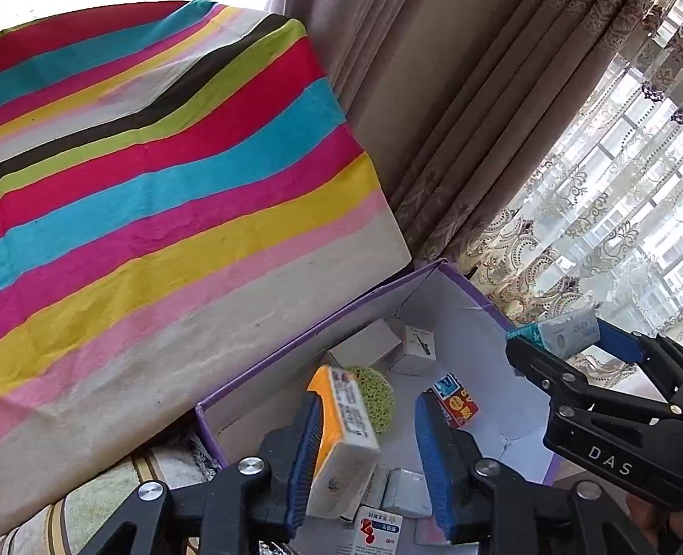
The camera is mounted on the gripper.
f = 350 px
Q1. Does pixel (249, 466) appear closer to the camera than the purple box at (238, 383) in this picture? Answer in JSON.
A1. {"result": true}

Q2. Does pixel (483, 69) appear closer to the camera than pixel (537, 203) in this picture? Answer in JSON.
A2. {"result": true}

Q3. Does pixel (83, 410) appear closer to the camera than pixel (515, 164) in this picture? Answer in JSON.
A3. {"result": true}

